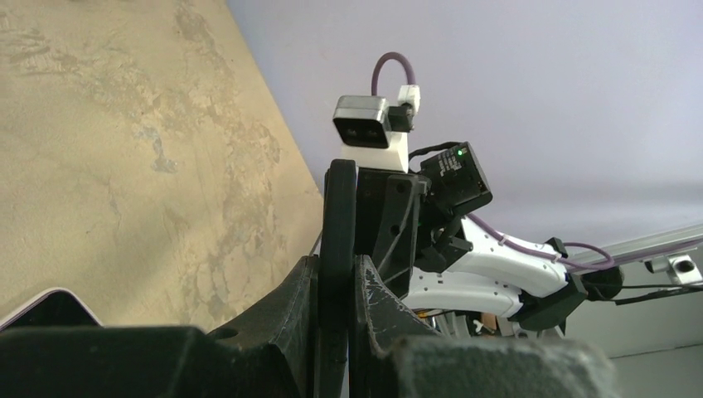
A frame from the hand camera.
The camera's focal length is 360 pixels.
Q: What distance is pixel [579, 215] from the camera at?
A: It's about 28.9 inches away.
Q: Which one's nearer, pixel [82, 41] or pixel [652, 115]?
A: That would be pixel [82, 41].
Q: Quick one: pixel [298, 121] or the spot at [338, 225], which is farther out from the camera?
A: Pixel [298, 121].
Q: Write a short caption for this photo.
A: Robot arm over a mottled tan surface
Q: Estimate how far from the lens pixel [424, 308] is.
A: Close to 20.7 inches.
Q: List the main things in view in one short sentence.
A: A black gripper, a white and black robot arm with a camera and cables, a mottled tan surface, a dark object with a light rim, and a pale wall are in view.
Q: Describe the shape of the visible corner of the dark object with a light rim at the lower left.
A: Rounded corner
